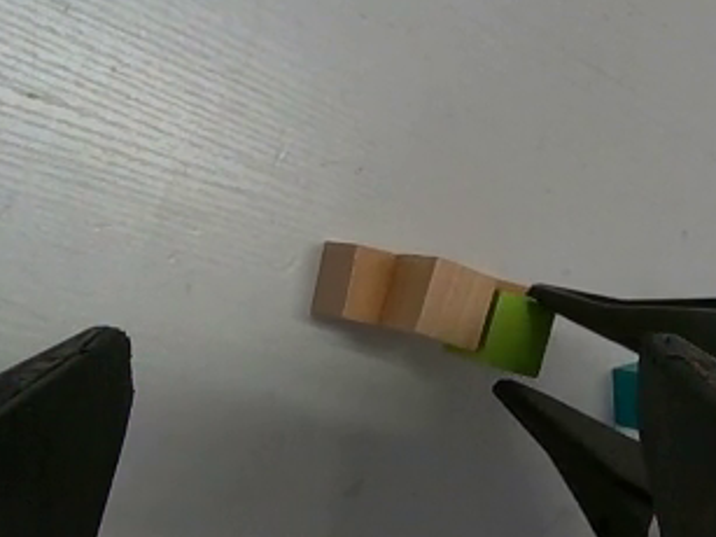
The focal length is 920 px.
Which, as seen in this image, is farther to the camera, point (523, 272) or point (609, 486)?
point (523, 272)

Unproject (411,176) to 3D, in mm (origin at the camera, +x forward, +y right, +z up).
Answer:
(338, 20, 34)

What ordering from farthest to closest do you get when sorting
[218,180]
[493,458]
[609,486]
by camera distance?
[493,458] → [218,180] → [609,486]

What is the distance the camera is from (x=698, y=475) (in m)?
0.114

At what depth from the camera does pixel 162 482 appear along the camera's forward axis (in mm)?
302

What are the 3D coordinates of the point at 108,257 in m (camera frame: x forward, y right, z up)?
(0.290, -0.077, 0.003)

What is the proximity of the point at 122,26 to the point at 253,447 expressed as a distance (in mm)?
144

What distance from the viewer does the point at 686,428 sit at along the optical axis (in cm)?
11.8

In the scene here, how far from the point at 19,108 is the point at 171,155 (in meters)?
0.047

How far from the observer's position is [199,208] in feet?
0.992

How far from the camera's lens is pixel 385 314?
0.997ft

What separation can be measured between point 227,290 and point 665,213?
0.204 metres

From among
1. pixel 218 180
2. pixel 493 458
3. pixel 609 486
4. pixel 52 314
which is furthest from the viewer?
pixel 493 458

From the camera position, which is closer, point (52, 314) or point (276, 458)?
point (52, 314)

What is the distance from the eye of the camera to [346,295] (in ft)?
0.992

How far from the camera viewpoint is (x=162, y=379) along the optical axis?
30.0 cm

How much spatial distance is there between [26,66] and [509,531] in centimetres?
24.8

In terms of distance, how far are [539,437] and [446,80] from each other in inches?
5.41

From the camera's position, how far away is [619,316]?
10.52 inches

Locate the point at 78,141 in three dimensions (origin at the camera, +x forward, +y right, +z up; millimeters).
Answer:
(283, -85, 39)

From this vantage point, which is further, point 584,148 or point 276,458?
point 584,148

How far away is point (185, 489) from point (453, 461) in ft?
0.345

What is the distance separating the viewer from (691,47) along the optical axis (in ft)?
1.313
